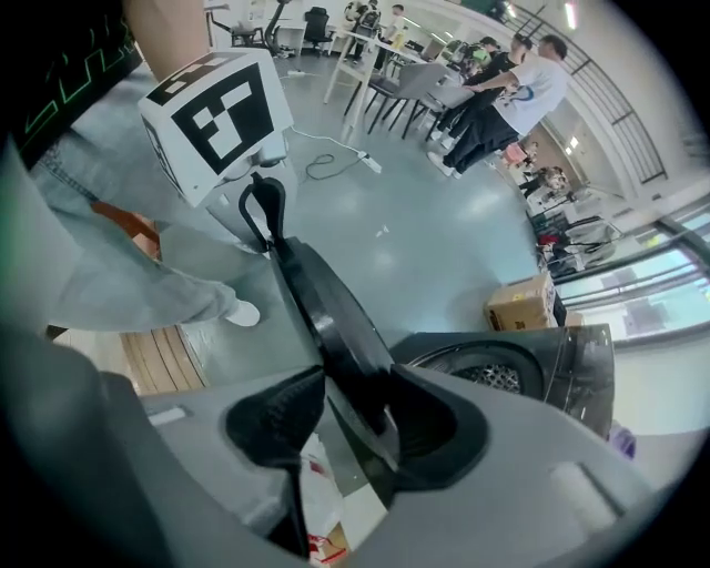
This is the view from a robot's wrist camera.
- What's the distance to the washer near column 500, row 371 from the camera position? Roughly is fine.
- 35 cm
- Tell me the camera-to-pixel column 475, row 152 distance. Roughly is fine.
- 107 cm
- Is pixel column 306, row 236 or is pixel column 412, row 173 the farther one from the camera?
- Pixel column 412, row 173
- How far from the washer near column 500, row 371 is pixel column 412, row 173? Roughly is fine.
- 146 cm
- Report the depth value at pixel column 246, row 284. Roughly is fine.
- 71 cm
